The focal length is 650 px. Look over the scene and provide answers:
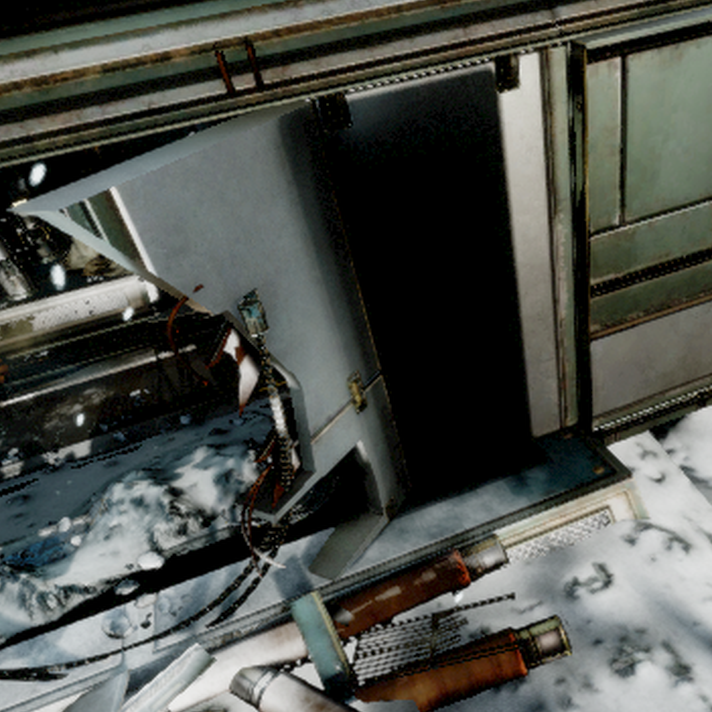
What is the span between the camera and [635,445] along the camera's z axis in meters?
5.05

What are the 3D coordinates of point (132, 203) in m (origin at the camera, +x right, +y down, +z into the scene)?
(-0.84, -0.57, 2.91)

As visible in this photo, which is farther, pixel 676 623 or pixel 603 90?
pixel 603 90

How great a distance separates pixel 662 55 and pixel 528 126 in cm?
85

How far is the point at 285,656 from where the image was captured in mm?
3967

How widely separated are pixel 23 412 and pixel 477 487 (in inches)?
238

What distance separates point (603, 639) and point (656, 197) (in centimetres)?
287

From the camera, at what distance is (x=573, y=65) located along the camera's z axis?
3.91 m

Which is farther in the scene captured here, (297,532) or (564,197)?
(297,532)

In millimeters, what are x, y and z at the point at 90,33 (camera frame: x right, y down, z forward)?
(-1271, -1563, 3886)

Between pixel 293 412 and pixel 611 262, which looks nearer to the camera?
pixel 293 412

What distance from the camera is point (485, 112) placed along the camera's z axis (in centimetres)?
392

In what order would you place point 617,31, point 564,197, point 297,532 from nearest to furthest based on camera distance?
point 617,31
point 564,197
point 297,532

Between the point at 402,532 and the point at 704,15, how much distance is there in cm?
370

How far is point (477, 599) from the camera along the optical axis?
416 centimetres

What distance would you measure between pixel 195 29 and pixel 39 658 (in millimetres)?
3898

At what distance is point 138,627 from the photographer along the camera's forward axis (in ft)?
14.5

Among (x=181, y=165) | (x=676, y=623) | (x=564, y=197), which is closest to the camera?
(x=181, y=165)

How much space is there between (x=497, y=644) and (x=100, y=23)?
12.8 ft

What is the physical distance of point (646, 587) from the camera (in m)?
3.82

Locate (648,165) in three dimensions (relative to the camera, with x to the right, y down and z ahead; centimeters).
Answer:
(187, -120, 411)

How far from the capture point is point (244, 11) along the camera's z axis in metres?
3.95

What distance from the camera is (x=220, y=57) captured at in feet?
12.0
